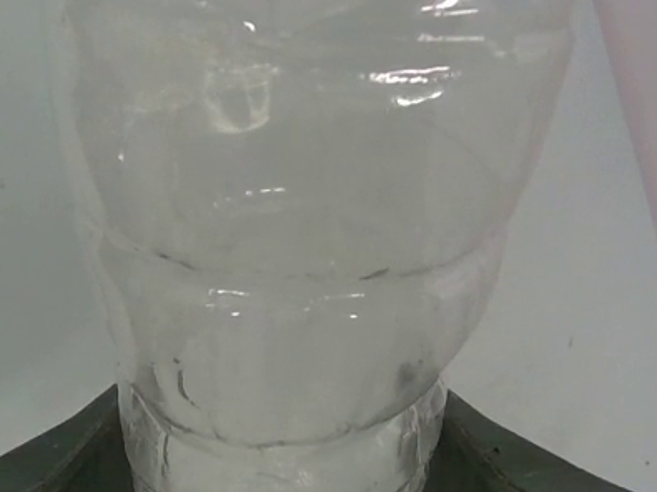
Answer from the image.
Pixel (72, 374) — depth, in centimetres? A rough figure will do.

about 26 centimetres

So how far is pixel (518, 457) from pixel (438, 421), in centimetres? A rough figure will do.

about 2 centimetres

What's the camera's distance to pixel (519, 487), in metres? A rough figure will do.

about 0.08 metres

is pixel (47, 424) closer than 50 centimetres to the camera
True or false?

true

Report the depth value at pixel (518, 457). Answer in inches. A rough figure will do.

about 4 inches

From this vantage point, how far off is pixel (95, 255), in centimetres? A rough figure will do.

about 27 centimetres

